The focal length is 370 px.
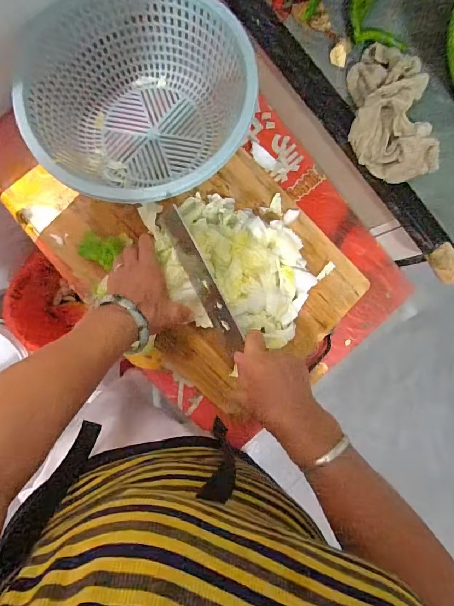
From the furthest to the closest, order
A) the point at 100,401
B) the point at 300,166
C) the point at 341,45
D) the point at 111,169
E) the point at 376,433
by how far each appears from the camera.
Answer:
the point at 376,433, the point at 100,401, the point at 300,166, the point at 111,169, the point at 341,45

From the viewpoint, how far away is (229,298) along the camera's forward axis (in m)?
0.50

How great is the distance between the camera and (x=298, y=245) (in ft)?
1.77

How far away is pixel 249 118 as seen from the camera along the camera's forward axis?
0.41m

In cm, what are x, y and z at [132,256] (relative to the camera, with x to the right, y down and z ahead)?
(-11.9, -5.9, 46.8)

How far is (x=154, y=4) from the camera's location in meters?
0.46

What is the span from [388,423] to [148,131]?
1170 mm

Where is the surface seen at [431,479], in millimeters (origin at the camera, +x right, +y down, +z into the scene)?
(775, 665, 1409)

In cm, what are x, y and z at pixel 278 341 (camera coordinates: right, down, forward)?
(7.4, 5.5, 53.5)

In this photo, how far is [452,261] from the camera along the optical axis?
0.46 metres

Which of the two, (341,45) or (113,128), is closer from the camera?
(341,45)

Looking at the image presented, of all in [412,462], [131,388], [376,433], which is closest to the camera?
[131,388]

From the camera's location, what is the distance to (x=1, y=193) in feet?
1.72

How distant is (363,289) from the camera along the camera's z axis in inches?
22.70

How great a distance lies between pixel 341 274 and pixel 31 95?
0.47 m

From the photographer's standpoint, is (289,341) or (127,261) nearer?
(127,261)

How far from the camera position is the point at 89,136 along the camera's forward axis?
527 millimetres

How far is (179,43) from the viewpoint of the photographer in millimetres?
494

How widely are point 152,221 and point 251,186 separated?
0.538 ft

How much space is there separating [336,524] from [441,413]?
3.960ft

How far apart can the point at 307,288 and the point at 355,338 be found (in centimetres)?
12.6

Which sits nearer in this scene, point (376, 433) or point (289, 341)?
point (289, 341)

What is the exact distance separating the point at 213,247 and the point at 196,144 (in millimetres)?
150
